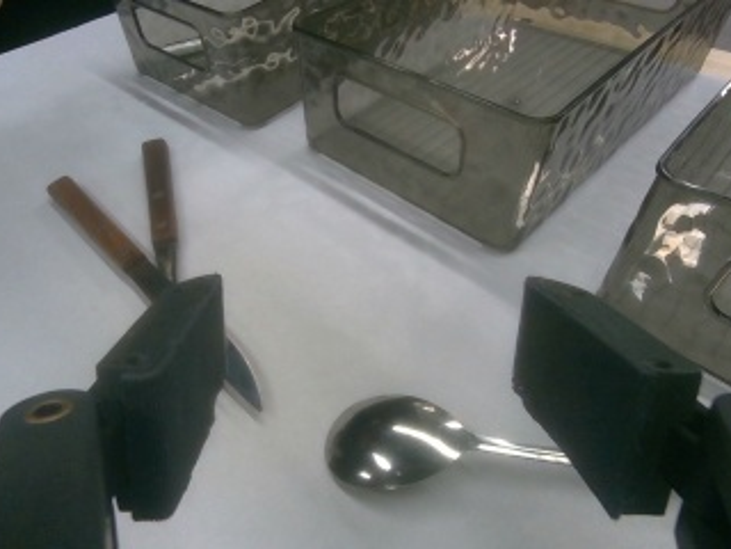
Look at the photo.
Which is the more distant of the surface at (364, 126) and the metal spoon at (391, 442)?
The surface at (364, 126) is more distant.
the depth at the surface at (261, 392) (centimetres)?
That's 20.5 centimetres.
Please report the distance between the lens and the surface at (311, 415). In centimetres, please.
The camera is 19.9 centimetres from the surface at (311, 415).
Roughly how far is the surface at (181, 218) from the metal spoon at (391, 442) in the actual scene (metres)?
I'd say 0.175 metres.
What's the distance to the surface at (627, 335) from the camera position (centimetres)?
Estimated at 8.0 centimetres.
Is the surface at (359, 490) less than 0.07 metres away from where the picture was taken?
no
